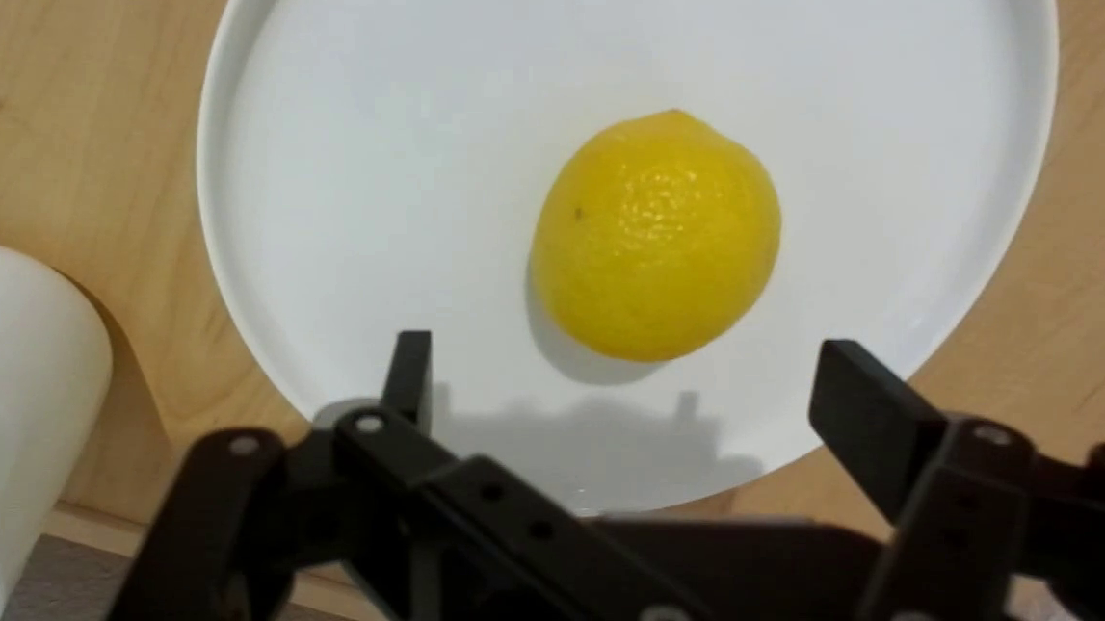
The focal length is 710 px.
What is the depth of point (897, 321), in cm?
24.9
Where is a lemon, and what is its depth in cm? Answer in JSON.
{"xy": [657, 236], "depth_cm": 18.2}
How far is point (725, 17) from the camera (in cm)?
20.4
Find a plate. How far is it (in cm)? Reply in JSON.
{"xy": [401, 158], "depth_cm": 21.7}
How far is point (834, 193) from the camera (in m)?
0.231
